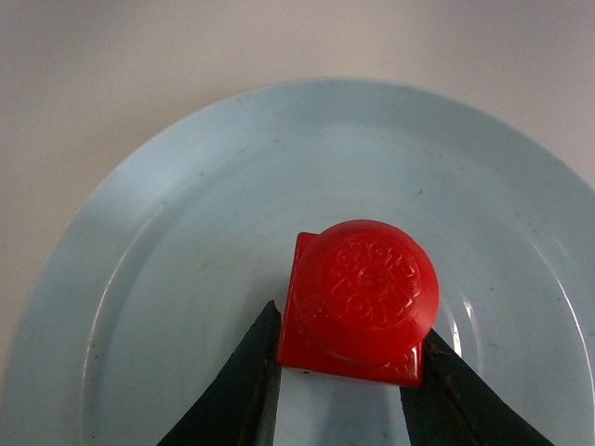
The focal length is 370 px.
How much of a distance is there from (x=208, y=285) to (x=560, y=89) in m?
0.17

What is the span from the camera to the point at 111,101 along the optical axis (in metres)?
0.16

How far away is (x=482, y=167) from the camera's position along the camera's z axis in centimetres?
13.4

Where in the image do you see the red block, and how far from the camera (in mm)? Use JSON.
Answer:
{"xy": [358, 301], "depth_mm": 70}

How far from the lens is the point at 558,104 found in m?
0.15

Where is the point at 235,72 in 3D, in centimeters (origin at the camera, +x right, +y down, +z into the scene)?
(-3.0, -7.0, 16.3)

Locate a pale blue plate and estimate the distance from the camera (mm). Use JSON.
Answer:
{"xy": [168, 261], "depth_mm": 126}

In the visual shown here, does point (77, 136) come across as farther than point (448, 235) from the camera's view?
Yes

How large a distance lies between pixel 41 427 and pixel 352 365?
9.3 centimetres

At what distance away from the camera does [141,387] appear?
111 mm

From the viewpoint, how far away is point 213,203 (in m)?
0.13

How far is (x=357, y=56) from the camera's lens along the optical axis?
0.544ft

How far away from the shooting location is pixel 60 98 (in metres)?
0.16

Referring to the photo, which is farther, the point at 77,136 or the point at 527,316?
the point at 77,136

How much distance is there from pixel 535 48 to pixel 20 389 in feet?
0.77

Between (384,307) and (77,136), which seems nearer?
(384,307)

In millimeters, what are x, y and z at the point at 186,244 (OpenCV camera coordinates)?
(-40, 5, 128)

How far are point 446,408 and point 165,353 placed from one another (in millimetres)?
84

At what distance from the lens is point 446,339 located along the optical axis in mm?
117
